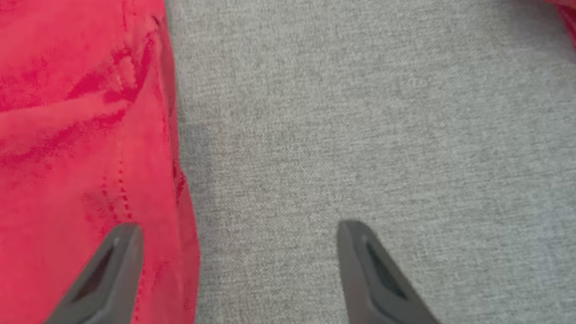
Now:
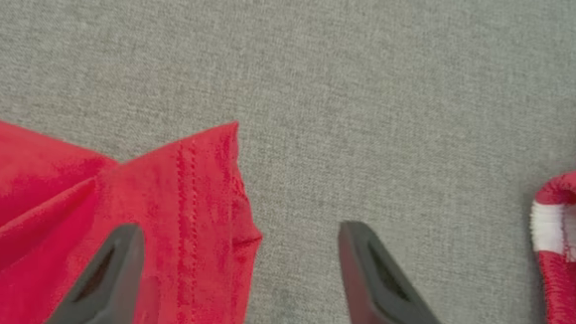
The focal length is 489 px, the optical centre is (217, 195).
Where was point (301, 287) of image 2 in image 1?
[234, 18]
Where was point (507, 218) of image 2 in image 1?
out of view
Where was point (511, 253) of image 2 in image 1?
out of view
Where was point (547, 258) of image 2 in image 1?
out of view
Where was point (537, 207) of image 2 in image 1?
out of view
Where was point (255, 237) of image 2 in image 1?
out of view
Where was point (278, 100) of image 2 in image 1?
out of view
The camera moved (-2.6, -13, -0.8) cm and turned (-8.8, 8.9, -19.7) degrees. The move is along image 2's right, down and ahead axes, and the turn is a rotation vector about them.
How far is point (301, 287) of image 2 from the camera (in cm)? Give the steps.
Match in image 1: (234, 18)
Lens distortion: small
Without the rotation = (234, 18) rotated by (8.8, -8.9, 19.7) degrees = (234, -66)
Disparity in y = -66 − 287 = -353 px
Pixels from centre = -66 − 195 = -261 px
Depth = (focal length × move down − pixels from centre × move ahead) ÷ disparity = (489 × (-13) − (-261) × (-0.8)) ÷ (-353) = (-6357 − 208.8) ÷ (-353) = -6565.8 ÷ (-353) = 18.6 cm
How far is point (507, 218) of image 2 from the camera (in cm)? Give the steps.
Match in image 1: out of view, so can't triangulate
Depth by eye ≈ 20.8 cm
